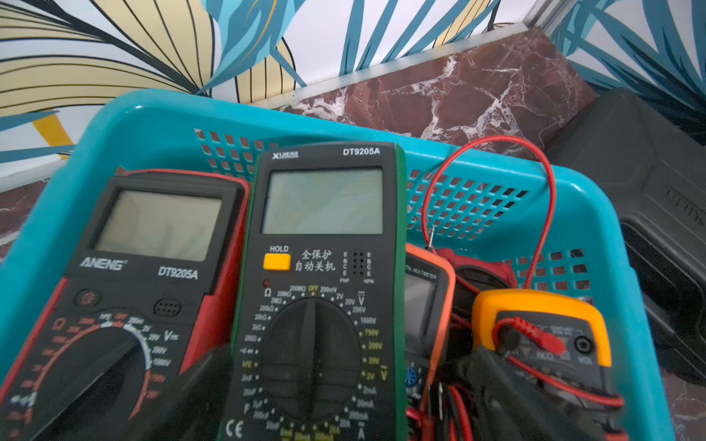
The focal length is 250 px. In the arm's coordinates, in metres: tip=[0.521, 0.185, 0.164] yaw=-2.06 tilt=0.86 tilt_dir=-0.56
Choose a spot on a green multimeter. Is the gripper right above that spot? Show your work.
Green multimeter: at (317, 339)
Spot straight below the gripper: (347, 357)
Gap right in the image ≈ -0.012 m
Gap up in the image ≈ 0.006 m
Image right, in the arm's axes = (cos(yaw), sin(yaw)) = (cos(-2.06), sin(-2.06)) = (-0.470, -0.883)
Image up, in the arm's axes = (-sin(yaw), cos(yaw)) = (0.883, -0.470)
Move = gap right × image right + gap up × image up = -0.012 × (-0.470, -0.883) + 0.006 × (0.883, -0.470) = (0.011, 0.008) m
Goal = tip + move = (0.521, 0.185) + (0.011, 0.008) = (0.532, 0.193) m
Length of the move = √(0.011² + 0.008²) = 0.014 m
Lined up (within 0.02 m)? 0.014 < 0.02, so yes
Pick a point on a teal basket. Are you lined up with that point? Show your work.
Teal basket: at (158, 129)
Spot straight below the gripper: (347, 357)
Gap right in the image ≈ -0.129 m
Gap up in the image ≈ 0.128 m
Image right, in the arm's axes = (cos(yaw), sin(yaw)) = (cos(-2.06), sin(-2.06)) = (-0.470, -0.883)
Image up, in the arm's axes = (-sin(yaw), cos(yaw)) = (0.883, -0.470)
Move = gap right × image right + gap up × image up = -0.129 × (-0.470, -0.883) + 0.128 × (0.883, -0.470) = (0.174, 0.054) m
Goal = tip + move = (0.521, 0.185) + (0.174, 0.054) = (0.695, 0.239) m
Length of the move = √(0.174² + 0.054²) = 0.182 m
Lined up (within 0.02 m)? 0.182 ≥ 0.02, so no
